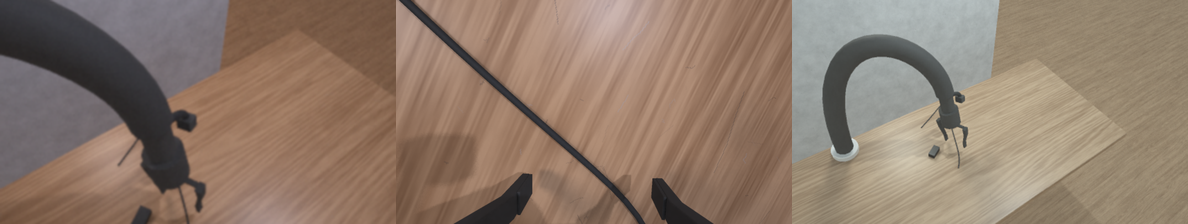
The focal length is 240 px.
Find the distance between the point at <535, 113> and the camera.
0.159m
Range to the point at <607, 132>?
0.172m
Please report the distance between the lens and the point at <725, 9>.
0.174m
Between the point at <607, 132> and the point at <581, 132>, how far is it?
0.019m
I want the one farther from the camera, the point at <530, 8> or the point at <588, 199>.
The point at <588, 199>
